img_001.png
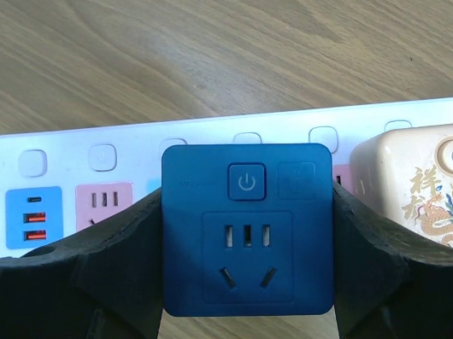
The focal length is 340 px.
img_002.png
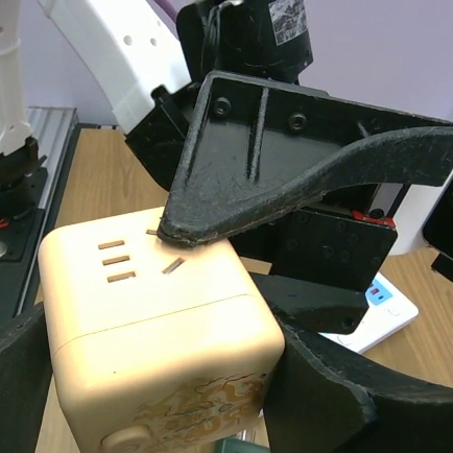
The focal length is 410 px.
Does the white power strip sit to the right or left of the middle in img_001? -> left
